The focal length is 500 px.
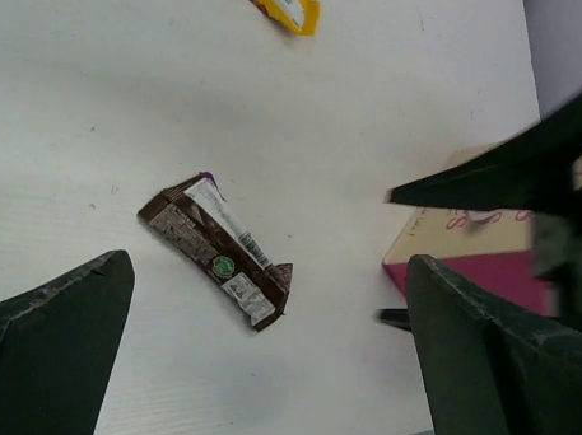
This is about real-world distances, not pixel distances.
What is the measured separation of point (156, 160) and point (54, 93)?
0.08m

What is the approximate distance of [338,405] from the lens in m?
0.44

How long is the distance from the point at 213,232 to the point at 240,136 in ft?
0.33

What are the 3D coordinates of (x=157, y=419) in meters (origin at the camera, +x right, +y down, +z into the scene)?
(-0.091, 0.138, 0.341)

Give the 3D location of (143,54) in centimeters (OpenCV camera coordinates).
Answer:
(-11.4, -12.6, 38.1)

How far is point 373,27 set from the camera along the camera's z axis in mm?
561

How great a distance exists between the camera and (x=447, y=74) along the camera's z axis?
0.64 meters

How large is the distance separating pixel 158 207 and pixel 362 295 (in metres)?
0.22

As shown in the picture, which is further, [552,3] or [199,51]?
[552,3]

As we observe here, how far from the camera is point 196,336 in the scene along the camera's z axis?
14.53 inches

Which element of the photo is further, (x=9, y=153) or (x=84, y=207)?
(x=84, y=207)

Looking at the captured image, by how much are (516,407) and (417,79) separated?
0.56 m

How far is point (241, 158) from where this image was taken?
421 mm

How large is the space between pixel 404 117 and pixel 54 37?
36.9 cm

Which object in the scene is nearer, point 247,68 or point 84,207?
point 84,207

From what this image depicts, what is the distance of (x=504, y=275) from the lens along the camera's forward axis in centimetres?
41.1

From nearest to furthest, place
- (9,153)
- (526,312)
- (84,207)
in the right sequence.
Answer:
(526,312)
(9,153)
(84,207)

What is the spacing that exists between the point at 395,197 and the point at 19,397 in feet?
0.73

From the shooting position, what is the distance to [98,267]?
5.07 inches

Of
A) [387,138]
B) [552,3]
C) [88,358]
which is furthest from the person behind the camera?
[552,3]

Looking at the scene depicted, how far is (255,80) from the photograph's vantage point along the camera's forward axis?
44.4 centimetres

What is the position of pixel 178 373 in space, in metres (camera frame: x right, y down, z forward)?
(-0.080, 0.111, 0.356)

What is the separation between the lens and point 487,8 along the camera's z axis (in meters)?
0.73
